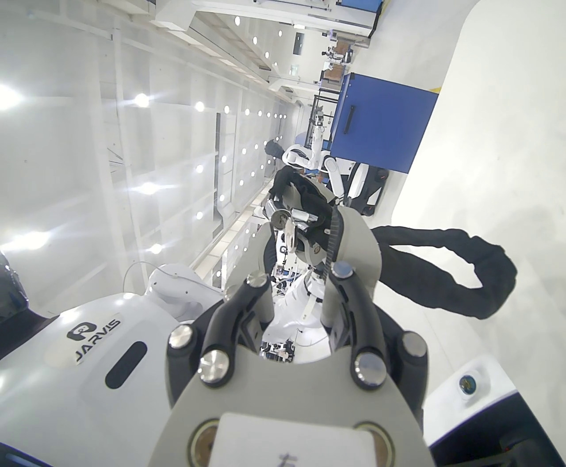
front-most of point 480,158, point 360,87: Point 480,158
range point 346,135 to point 480,158: 74.6cm
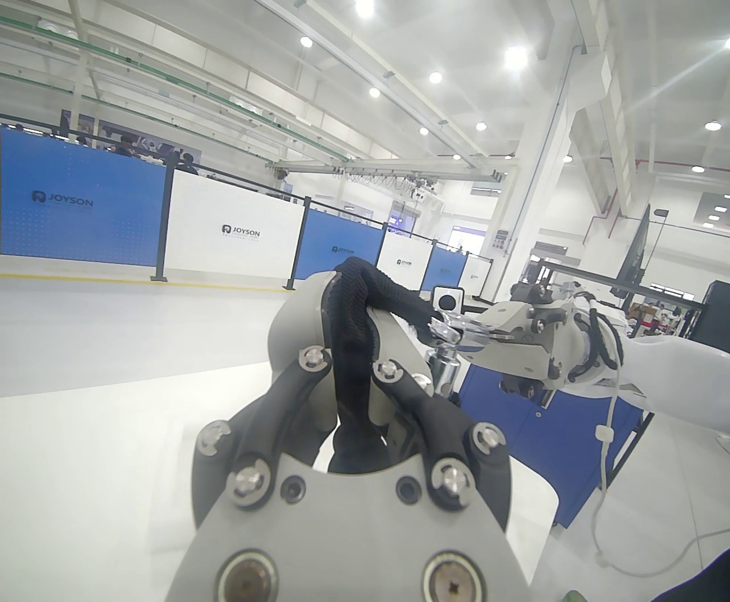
front-most of point 218,66, point 341,60: Point 341,60
range point 336,324 to point 341,60: 535.7cm
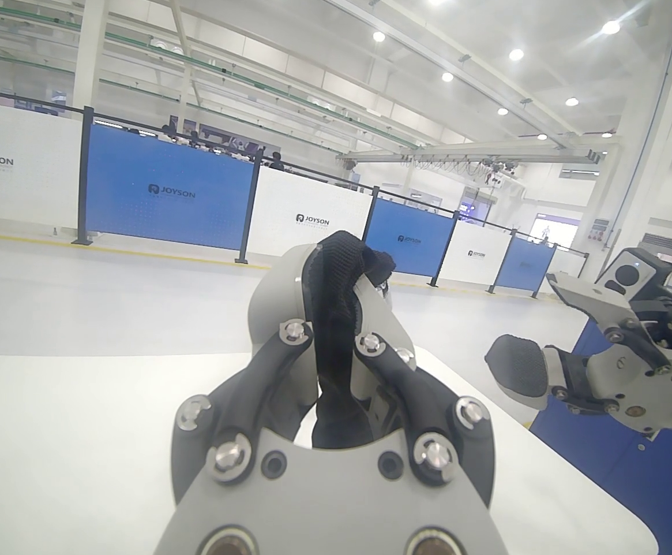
front-most of point 461,168, point 234,183: Point 234,183
range point 181,475 to point 554,545: 50.7cm
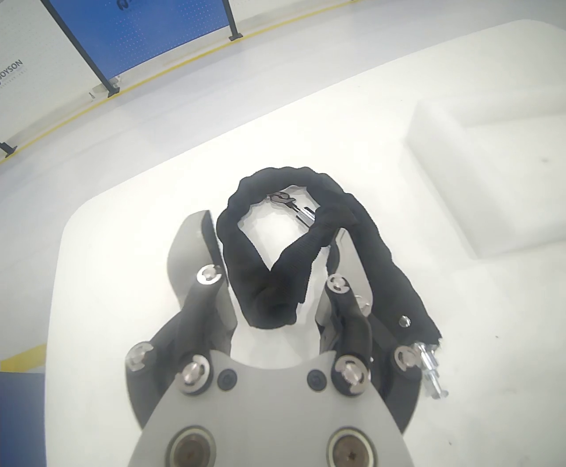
front-most of point 228,20, point 293,161: Point 293,161
range point 392,86 to point 96,315: 47.3cm
